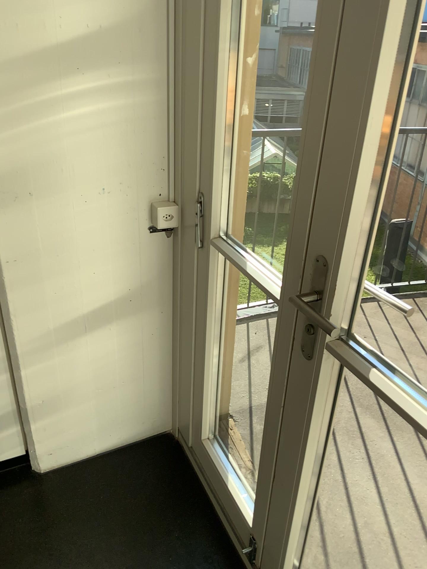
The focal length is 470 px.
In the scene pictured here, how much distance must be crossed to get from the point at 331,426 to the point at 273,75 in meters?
1.37

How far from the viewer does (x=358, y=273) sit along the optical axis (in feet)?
2.88

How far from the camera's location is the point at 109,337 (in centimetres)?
163

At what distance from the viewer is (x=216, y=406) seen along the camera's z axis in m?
1.76

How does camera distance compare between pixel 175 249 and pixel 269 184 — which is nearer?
pixel 175 249

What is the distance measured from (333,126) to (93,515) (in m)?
1.47

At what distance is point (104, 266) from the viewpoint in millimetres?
1504

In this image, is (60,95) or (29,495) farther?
(29,495)

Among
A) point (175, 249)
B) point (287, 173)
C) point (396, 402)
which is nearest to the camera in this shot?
point (396, 402)

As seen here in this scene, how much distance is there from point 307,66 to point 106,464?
1.57 meters

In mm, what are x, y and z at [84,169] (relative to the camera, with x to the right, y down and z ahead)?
(-369, -324, 1341)

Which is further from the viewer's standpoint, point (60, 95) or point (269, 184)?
point (269, 184)

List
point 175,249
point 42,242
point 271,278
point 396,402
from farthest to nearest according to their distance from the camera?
point 175,249
point 42,242
point 271,278
point 396,402

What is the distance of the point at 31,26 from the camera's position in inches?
44.9

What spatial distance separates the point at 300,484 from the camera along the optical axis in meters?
1.14

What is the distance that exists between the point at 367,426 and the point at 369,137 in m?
1.56

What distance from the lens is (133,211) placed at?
1466 mm

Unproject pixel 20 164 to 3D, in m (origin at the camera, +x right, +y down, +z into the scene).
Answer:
(-0.52, -0.32, 1.26)

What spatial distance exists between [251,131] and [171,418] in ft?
3.75

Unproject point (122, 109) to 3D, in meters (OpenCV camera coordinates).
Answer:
(-0.26, -0.48, 1.32)

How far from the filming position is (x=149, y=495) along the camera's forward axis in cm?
169

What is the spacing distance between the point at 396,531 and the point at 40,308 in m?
1.38

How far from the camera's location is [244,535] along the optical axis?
146 cm
